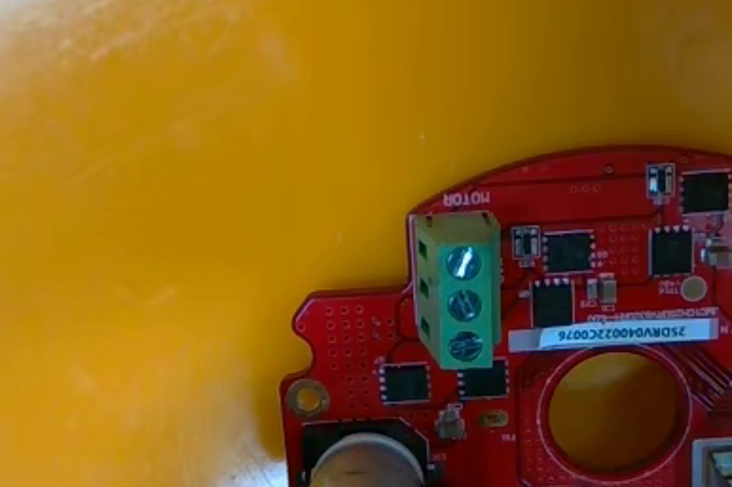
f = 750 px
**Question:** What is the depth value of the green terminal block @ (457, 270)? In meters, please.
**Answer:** About 0.097 m.

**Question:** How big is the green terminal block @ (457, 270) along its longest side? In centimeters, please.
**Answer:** About 2.1 cm.

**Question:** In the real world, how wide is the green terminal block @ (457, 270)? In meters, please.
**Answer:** About 0.012 m.

